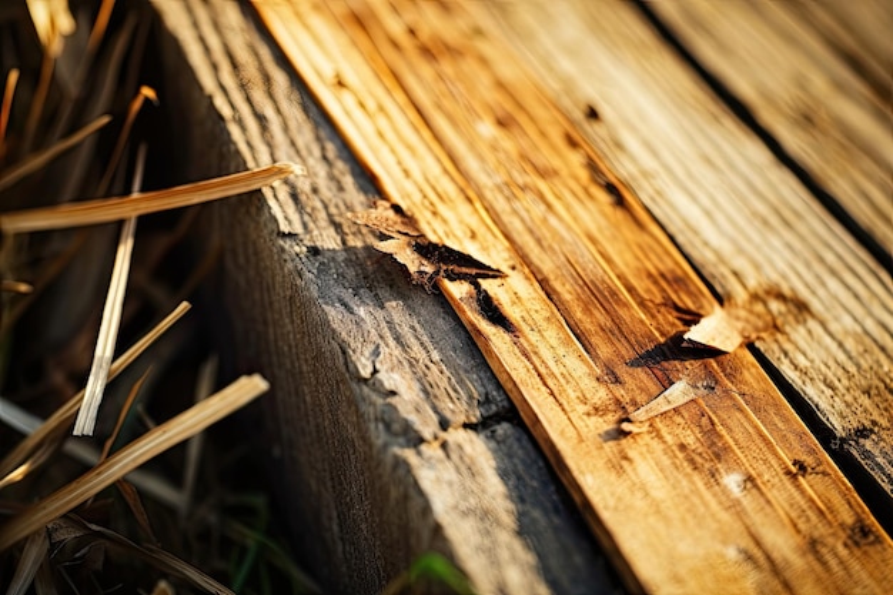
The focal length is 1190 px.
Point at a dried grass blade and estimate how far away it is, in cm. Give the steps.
Location: (109, 318)
Endpoints: (86, 433), (143, 144)
Size in pixels = √((143 - 86)² + (433 - 144)²) = 295 px
Actual size ≈ 8.5 cm
Distance from the camera = focal length × actual size / size in pixels = 1190 × 8.5 / 295 = 34.3 cm
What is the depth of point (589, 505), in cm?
27.8
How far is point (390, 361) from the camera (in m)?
0.300
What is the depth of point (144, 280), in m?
0.450
